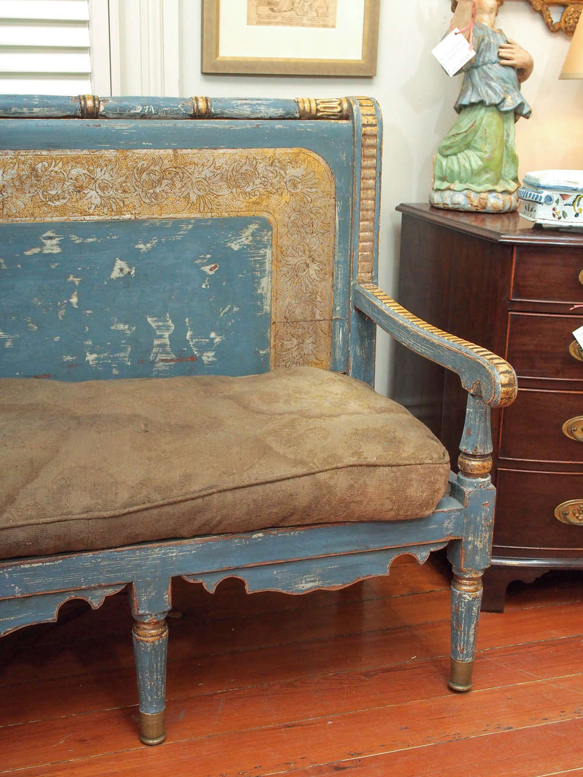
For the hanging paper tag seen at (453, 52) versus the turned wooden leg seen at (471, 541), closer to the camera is the turned wooden leg.
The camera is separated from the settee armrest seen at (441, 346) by 2.53 m.
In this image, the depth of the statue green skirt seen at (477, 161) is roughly 3.01 m.
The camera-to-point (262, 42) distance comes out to 3.08 m.
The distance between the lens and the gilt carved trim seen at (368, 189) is 2.88 m.
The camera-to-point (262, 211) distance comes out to 2.86 m.
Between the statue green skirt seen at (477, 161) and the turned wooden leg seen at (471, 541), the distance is 0.98 m.
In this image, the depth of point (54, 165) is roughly 2.72 m.
